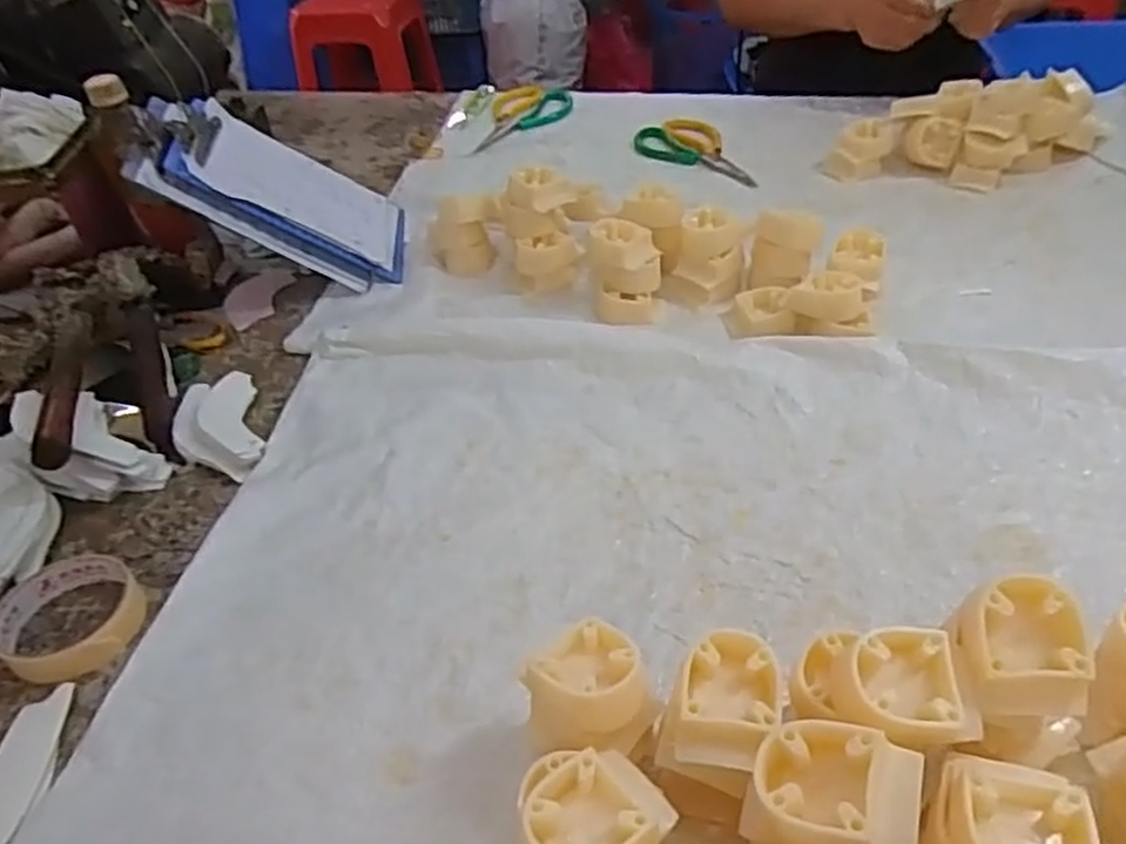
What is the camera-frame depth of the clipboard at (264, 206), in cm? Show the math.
Edges: (140, 123), (404, 256)
True size across the line of sight ≈ 29.0 cm
Size in pixels = √((404 - 140)² + (256 - 123)²) = 296 px
Focal length ≈ 810 px
Depth = focal length · true size / size in pixels = 810 · 29.0 / 296 = 79.4 cm
